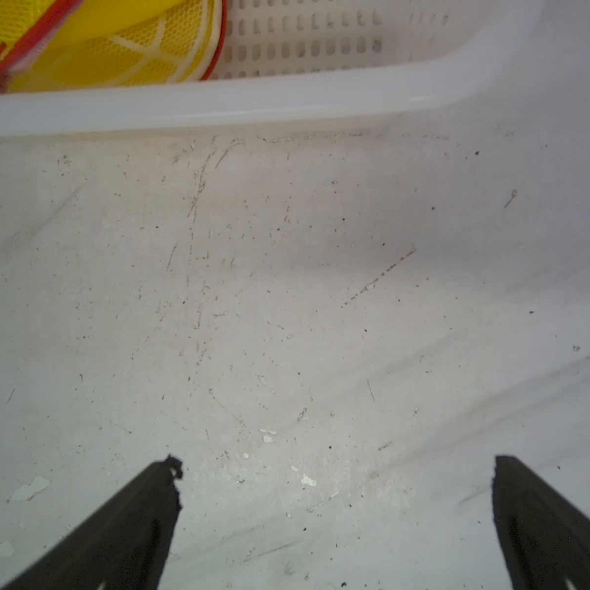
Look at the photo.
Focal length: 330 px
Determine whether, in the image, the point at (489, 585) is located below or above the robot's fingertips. below
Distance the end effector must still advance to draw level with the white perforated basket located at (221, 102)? approx. 0.064 m
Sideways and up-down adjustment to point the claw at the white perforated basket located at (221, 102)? left 0.038 m, up 0.090 m
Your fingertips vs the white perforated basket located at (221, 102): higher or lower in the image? lower
